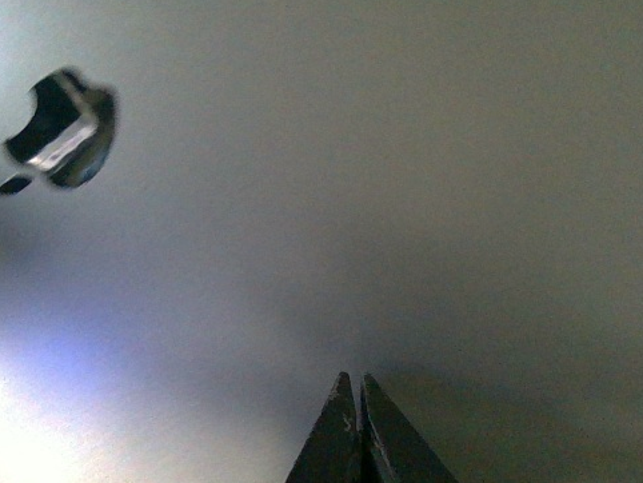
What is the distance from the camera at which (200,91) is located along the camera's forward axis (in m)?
0.119

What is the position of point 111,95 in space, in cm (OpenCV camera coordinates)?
(-4.9, -3.4, 12.3)

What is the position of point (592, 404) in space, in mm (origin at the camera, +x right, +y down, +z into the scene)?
(50, 30, 97)

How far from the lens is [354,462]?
2.96 inches

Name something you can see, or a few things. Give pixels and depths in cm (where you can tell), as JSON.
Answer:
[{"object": "logo", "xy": [66, 130]}, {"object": "lid", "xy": [402, 140], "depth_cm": 11.1}]

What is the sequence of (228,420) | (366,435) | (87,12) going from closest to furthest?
(366,435) < (228,420) < (87,12)

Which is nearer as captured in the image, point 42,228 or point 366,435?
point 366,435

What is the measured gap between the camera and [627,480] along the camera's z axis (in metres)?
0.095

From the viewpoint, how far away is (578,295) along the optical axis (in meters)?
0.101

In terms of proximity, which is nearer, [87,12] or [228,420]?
[228,420]

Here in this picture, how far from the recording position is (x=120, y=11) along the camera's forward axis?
12.8 centimetres

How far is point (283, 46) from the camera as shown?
11.9 cm

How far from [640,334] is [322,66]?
0.082 m

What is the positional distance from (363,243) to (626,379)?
5.4 cm

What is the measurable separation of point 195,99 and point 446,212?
0.060 meters

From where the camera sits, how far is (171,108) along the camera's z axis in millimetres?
120

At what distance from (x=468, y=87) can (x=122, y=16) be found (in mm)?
83

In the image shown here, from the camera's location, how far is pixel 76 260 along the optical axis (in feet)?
0.377
